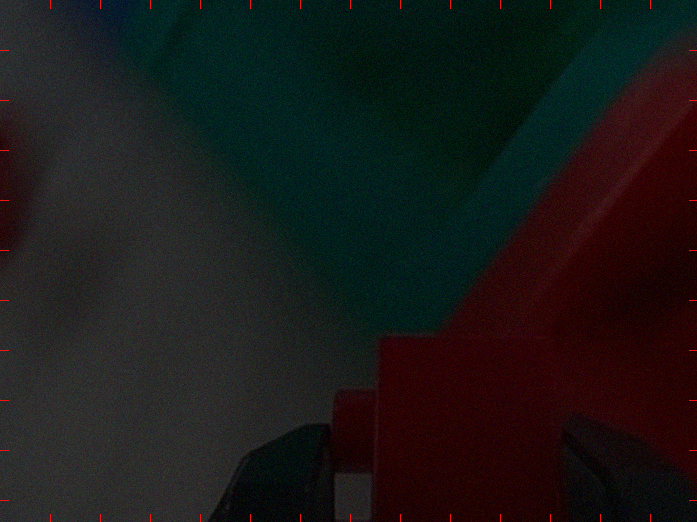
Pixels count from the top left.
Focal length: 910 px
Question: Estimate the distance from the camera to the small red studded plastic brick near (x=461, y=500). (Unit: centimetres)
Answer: 9 cm

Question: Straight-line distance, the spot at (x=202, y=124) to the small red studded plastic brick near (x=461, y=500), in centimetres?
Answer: 14 cm

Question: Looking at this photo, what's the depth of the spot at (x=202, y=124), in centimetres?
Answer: 21 cm

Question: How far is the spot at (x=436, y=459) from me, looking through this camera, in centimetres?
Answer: 9 cm

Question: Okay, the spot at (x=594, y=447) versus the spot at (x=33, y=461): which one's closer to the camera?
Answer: the spot at (x=594, y=447)

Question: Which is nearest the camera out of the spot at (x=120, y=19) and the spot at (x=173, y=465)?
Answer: the spot at (x=173, y=465)

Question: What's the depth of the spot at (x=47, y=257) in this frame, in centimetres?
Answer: 23 cm

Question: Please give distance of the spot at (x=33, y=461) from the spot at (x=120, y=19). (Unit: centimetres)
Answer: 11 cm

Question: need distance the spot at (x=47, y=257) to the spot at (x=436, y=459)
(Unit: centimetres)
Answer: 17 cm

